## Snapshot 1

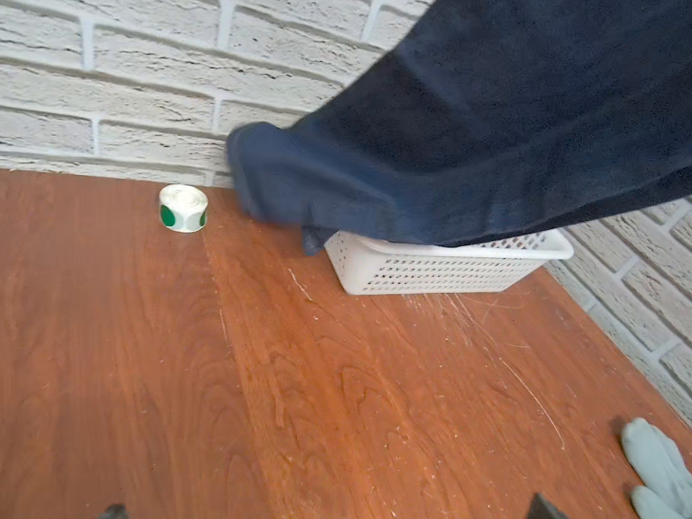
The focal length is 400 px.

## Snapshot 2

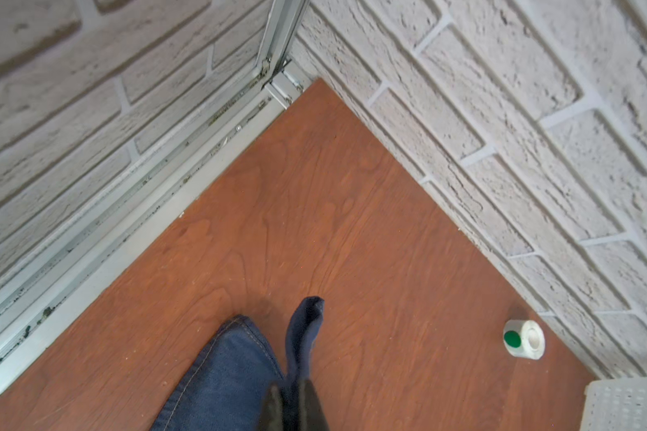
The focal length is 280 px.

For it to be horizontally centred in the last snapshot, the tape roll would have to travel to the left.
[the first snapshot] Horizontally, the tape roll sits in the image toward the left.
